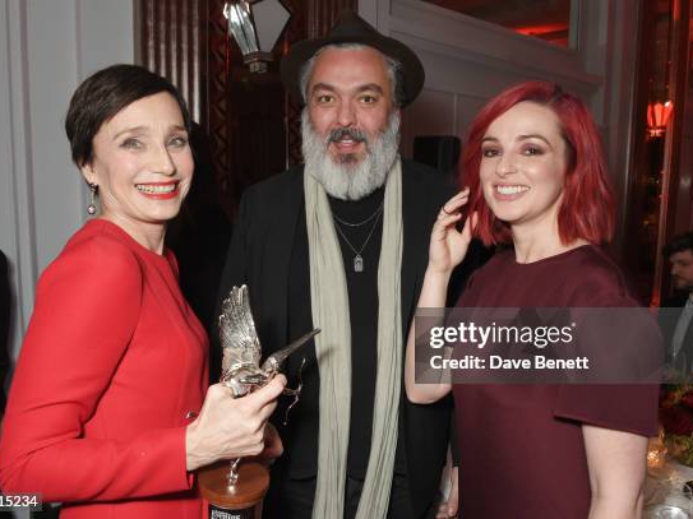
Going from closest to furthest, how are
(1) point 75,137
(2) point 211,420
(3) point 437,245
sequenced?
(2) point 211,420
(1) point 75,137
(3) point 437,245

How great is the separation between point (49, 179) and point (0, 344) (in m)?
0.95

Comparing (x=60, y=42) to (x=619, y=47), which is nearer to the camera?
(x=60, y=42)

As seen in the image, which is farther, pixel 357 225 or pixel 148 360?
pixel 357 225

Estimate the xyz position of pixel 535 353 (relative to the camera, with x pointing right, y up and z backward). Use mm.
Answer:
(483, -242, -1565)

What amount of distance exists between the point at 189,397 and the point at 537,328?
89 cm

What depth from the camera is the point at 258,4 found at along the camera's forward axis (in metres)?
3.31

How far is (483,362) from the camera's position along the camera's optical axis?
1.71 m

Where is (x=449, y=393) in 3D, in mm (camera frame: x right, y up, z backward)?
(375, -486, -2216)

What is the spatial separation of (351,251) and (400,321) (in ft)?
1.15

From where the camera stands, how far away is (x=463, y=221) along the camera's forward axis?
7.41 ft

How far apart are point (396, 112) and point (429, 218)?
18.7 inches

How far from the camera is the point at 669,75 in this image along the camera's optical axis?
310 inches

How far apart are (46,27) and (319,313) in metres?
2.07

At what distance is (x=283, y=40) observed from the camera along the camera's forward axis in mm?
3762

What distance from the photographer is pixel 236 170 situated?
11.8 ft

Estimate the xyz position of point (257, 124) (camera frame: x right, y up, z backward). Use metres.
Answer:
(-0.54, 0.82, -3.69)

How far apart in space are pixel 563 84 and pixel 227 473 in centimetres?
646

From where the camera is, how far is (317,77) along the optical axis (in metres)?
2.42

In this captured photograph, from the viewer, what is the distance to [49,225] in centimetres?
309

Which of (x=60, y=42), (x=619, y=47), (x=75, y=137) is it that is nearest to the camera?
(x=75, y=137)

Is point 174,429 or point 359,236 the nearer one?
point 174,429

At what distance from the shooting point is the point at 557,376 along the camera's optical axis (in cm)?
148
